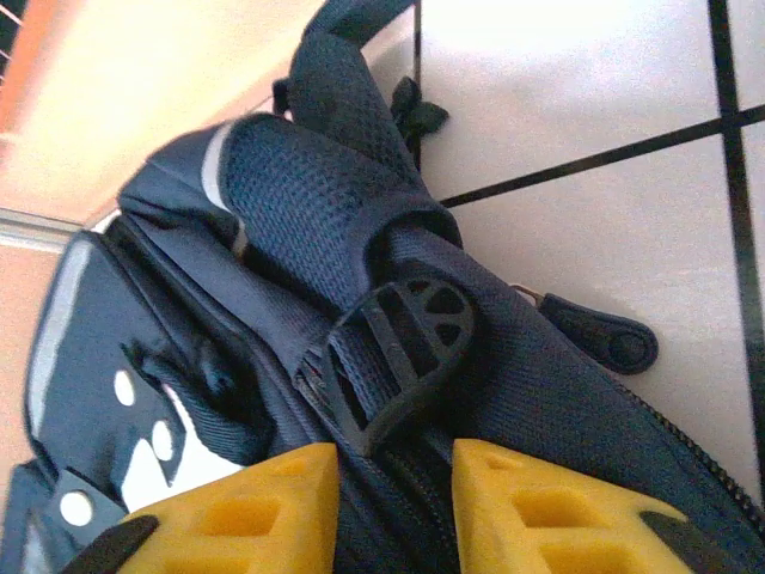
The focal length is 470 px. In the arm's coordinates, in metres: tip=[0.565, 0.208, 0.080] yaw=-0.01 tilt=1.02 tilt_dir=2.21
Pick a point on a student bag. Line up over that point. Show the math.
Student bag: at (538, 371)
Spot straight below the gripper: (412, 464)
Gap right in the picture ~ 0.025 m
Gap up in the picture ~ 0.017 m
Picture right, in the arm's axes = (cos(yaw), sin(yaw)) = (cos(-0.01), sin(-0.01)) = (1.000, -0.010)
Picture up, in the arm's axes = (-sin(yaw), cos(yaw)) = (0.010, 1.000)
Move = gap right * picture right + gap up * picture up = 0.025 * (1.000, -0.010) + 0.017 * (0.010, 1.000) = (0.025, 0.017) m
New position = tip + move = (0.565, 0.208) + (0.025, 0.017) = (0.590, 0.225) m
Distance to move = sqrt(0.025**2 + 0.017**2) = 0.030 m
Lined up before the move (within 0.02 m)? 0.030 >= 0.02, so no
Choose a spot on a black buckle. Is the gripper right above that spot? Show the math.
Black buckle: at (401, 347)
Spot straight below the gripper: (412, 464)
Gap right in the picture ~ 0.006 m, ignoring height (the point only appears left of the landing spot because of the viewpoint)
Gap up in the picture ~ 0.022 m
Picture right, in the arm's axes = (cos(yaw), sin(yaw)) = (cos(-0.01), sin(-0.01)) = (1.000, -0.010)
Picture up, in the arm's axes = (-sin(yaw), cos(yaw)) = (0.010, 1.000)
Move = gap right * picture right + gap up * picture up = 0.006 * (1.000, -0.010) + 0.022 * (0.010, 1.000) = (0.006, 0.022) m
New position = tip + move = (0.565, 0.208) + (0.006, 0.022) = (0.571, 0.230) m
Distance to move = sqrt(0.006**2 + 0.022**2) = 0.023 m
Lined up (within 0.02 m)? 0.023 >= 0.02, so no
